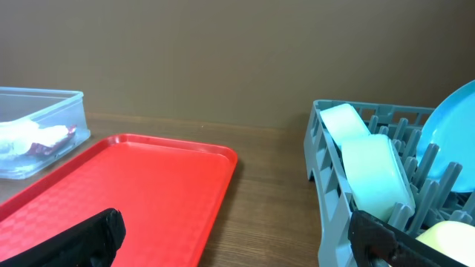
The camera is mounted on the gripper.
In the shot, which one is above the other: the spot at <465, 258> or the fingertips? The fingertips appear above the spot at <465, 258> in the shot.
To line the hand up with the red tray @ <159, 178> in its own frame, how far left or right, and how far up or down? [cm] Go 13.4 cm left and 17.5 cm down.
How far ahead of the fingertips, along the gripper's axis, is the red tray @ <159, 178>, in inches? Around 10.9 in to go.
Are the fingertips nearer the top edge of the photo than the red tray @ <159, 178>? No.
